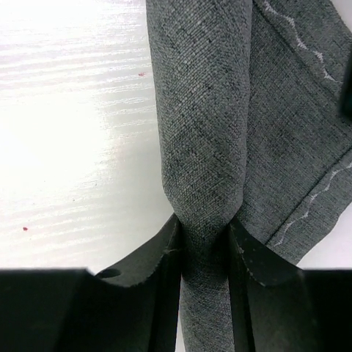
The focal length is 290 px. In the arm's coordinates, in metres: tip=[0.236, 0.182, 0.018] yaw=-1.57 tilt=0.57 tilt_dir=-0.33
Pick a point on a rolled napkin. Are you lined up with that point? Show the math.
Rolled napkin: pixel (201, 110)
Spot straight below the gripper: (201, 213)
Error right in the image ≈ -0.004 m
Error up in the image ≈ 0.054 m
Image right, in the arm's axes = (cos(yaw), sin(yaw)) = (cos(-1.57), sin(-1.57)) = (0.001, -1.000)
Image up, in the arm's axes = (-sin(yaw), cos(yaw)) = (1.000, 0.001)
Move = error right · image right + error up · image up = -0.004 · (0.001, -1.000) + 0.054 · (1.000, 0.001) = (0.054, 0.004) m
New position = tip + move = (0.236, 0.182) + (0.054, 0.004) = (0.290, 0.186) m
Length of the move = √(0.054² + 0.004²) = 0.054 m
Lined up (within 0.02 m)? 0.054 ≥ 0.02, so no
